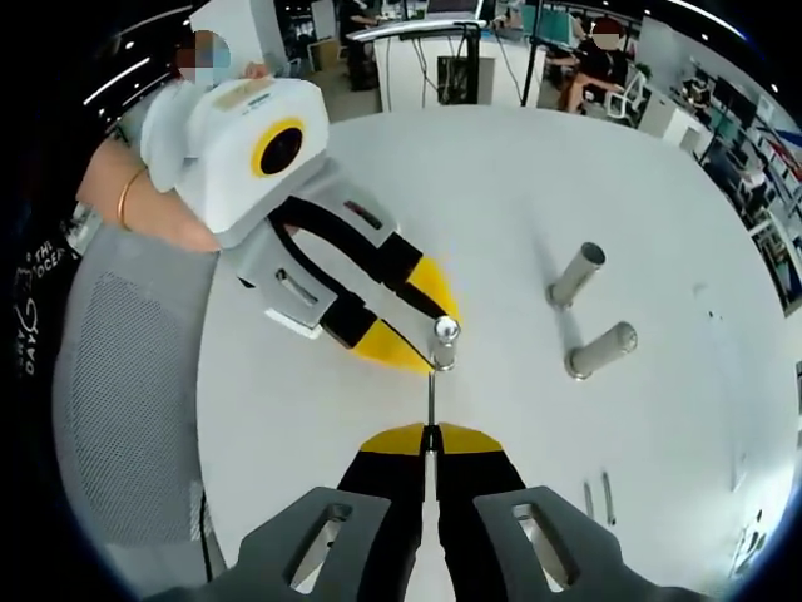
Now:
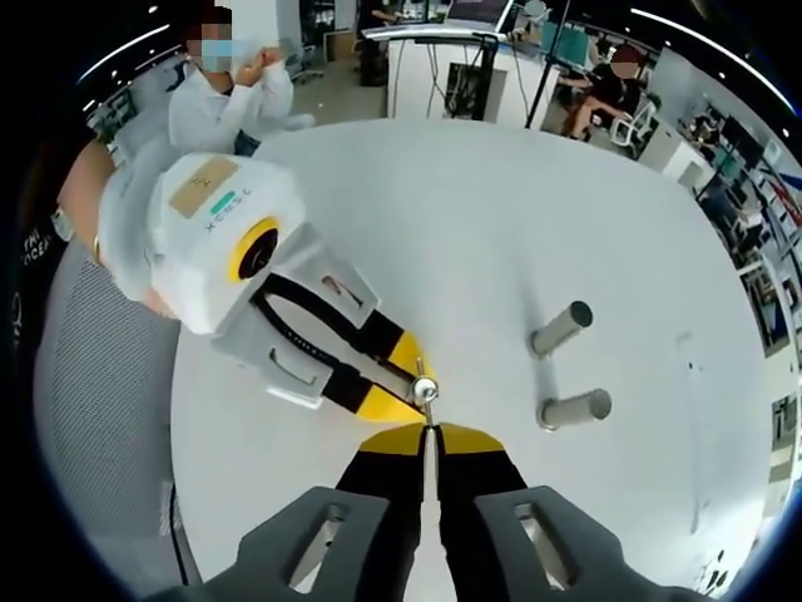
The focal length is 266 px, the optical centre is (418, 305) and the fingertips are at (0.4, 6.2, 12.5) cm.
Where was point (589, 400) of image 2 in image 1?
[615, 331]
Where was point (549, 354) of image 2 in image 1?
[569, 303]
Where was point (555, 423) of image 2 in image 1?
[584, 369]
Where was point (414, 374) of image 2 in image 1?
[436, 303]
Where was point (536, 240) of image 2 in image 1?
[543, 200]
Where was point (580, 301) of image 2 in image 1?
[591, 243]
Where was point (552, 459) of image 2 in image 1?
[583, 411]
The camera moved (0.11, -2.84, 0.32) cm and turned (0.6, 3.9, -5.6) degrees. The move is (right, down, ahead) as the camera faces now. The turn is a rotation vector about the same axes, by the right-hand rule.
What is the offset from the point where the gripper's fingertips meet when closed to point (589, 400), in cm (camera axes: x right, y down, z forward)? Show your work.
In image 1: (615, 331)
Lens distortion: too large to triangulate
Depth ~ 12.7 cm
Right of the camera ~ 10.2 cm
Down from the camera ~ 5.6 cm
Offset = (right, down, depth) - fingertips = (10.2, 5.6, 12.7) - (0.4, 6.2, 12.5) = (9.8, -0.6, 0.2) cm
Would the fingertips close on that exact spot? no
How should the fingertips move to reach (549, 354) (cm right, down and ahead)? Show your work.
In image 1: (569, 303)
Lens distortion: too large to triangulate
Depth ~ 18.9 cm
Right of the camera ~ 10.4 cm
Down from the camera ~ 3.9 cm
Offset = (right, down, depth) - fingertips = (10.4, 3.9, 18.9) - (0.4, 6.2, 12.5) = (10.0, -2.3, 6.4) cm
Would the fingertips close on that exact spot? no
